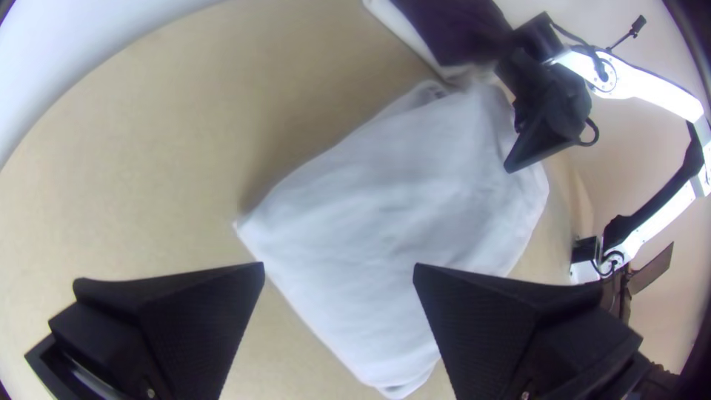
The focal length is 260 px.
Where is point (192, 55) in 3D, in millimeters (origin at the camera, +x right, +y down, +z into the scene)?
(-147, -153, 197)

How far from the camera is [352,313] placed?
171 millimetres

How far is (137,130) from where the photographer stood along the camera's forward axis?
16.2cm

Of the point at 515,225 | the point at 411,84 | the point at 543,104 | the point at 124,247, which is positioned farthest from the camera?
the point at 411,84

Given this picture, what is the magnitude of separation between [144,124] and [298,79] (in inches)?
5.89

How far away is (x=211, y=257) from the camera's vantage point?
161mm

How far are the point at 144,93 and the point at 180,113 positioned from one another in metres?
0.054

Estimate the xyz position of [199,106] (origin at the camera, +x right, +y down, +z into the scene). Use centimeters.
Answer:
(-11.9, -8.5, 18.6)

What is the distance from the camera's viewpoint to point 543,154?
170 mm

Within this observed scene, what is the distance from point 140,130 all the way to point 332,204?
0.582ft

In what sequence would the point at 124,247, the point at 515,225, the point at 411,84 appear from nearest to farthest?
the point at 124,247
the point at 515,225
the point at 411,84

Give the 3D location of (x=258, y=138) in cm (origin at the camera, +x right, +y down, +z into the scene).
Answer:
(-6.4, -5.3, 19.5)

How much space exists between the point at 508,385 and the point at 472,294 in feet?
0.102

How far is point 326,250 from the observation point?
0.567 feet

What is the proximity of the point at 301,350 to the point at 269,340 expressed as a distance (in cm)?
2.4

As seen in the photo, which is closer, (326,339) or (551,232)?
(326,339)

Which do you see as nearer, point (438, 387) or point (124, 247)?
point (124, 247)

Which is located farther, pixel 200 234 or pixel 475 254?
pixel 475 254

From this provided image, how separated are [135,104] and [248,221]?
16.1 cm

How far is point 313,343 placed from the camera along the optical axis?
16.6 centimetres

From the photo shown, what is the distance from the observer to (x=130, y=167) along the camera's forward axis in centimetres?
15.5

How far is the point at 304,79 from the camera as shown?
22.6 cm

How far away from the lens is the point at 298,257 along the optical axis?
0.171 meters
